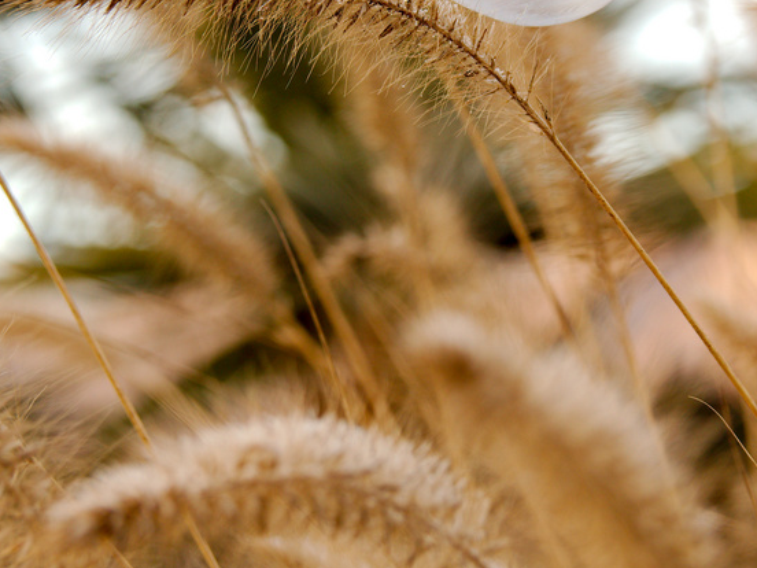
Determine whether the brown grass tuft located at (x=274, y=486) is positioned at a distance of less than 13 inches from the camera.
yep
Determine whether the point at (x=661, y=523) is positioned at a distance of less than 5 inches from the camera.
nope
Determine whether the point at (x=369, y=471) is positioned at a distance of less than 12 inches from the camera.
yep
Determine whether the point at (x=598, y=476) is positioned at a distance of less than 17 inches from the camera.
yep
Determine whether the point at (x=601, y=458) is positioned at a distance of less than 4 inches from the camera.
nope
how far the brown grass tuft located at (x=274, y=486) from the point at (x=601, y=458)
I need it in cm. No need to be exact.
I'd say 9 centimetres.
